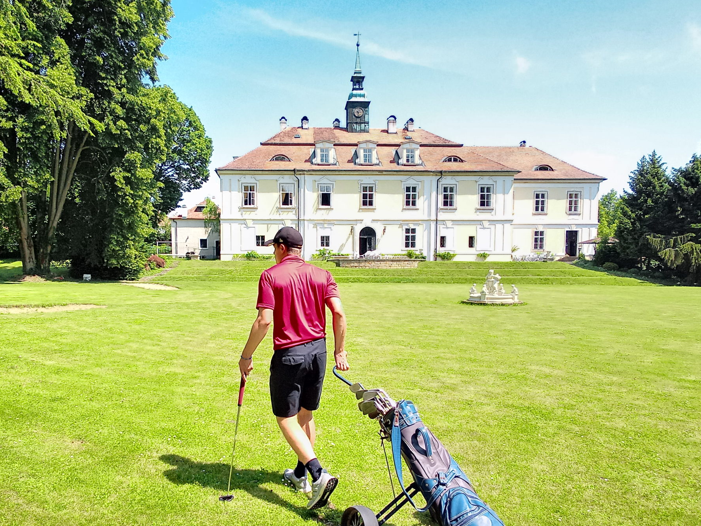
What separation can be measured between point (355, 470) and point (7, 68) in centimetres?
453

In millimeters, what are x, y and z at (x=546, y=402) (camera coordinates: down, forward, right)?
(1868, 7000, 2580)

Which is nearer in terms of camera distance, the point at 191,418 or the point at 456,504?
the point at 456,504

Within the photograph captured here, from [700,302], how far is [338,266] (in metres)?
22.6

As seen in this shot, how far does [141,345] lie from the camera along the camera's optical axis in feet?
31.6

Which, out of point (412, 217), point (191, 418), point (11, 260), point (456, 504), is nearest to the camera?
point (456, 504)

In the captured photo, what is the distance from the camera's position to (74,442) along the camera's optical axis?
15.8 feet

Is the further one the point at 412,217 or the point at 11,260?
the point at 412,217

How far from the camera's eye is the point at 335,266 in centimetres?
3921

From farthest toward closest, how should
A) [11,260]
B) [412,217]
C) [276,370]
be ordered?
1. [412,217]
2. [11,260]
3. [276,370]

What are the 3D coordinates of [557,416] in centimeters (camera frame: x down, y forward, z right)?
(189, 641, 249)

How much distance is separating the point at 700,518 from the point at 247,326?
10099 millimetres

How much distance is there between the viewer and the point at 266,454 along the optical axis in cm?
496

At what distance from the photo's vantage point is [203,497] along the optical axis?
3.97 m

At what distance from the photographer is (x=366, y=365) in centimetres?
874

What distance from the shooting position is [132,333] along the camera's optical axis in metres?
10.8

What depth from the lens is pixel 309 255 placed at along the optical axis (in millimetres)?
45299

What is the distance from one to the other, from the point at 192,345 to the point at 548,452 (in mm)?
6894

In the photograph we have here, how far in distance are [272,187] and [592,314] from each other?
34.1 metres

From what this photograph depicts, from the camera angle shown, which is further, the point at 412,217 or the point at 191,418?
the point at 412,217

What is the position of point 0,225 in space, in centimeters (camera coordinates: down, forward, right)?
(-194, 2518, -1805)

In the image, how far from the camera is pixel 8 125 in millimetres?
17306

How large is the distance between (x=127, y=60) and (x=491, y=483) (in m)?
27.6
